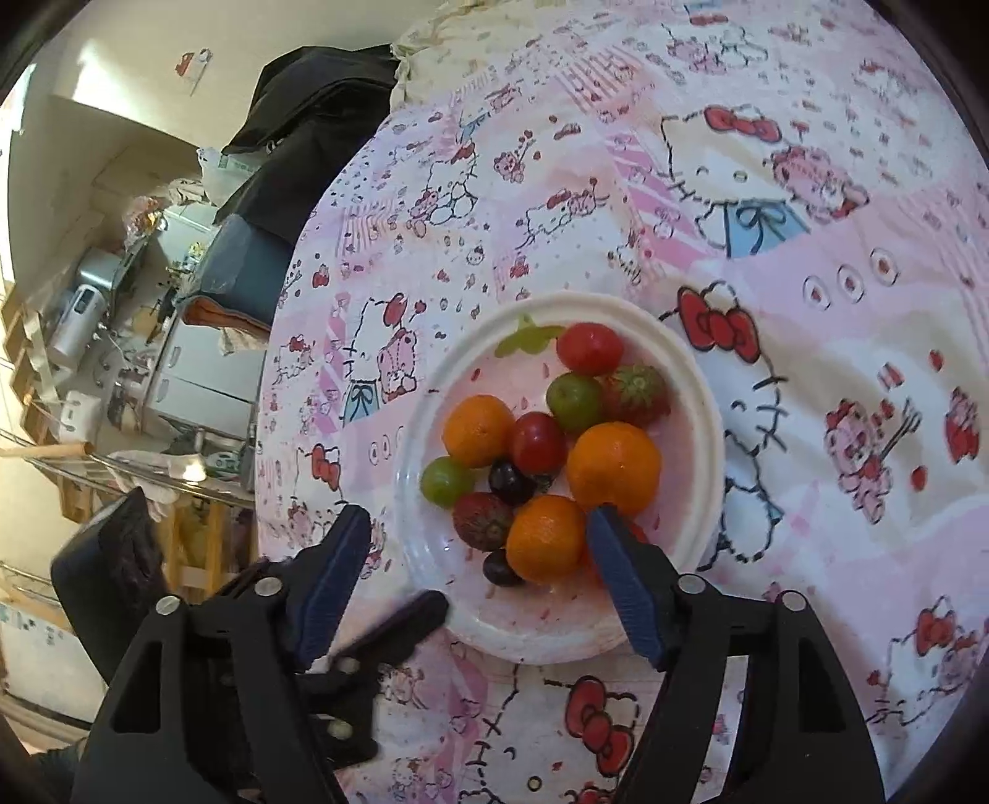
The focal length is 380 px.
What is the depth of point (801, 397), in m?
0.120
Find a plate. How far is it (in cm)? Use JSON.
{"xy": [568, 621], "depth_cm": 16.1}
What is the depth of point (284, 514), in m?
0.359
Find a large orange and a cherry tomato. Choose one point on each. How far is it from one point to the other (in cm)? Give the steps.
Large orange: at (612, 464), depth ≈ 14.9 cm
Cherry tomato: at (588, 350), depth ≈ 18.1 cm
Gap in the image plane ≈ 5.2 cm
Depth gap = 18.1 - 14.9 = 3.2 cm
Total distance = sqrt(gap in the image plane^2 + depth gap^2) = sqrt(5.2^2 + 3.2^2) = 6.1 cm
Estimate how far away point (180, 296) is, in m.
0.411
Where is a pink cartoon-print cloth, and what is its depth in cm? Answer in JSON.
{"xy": [664, 202], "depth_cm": 17.7}
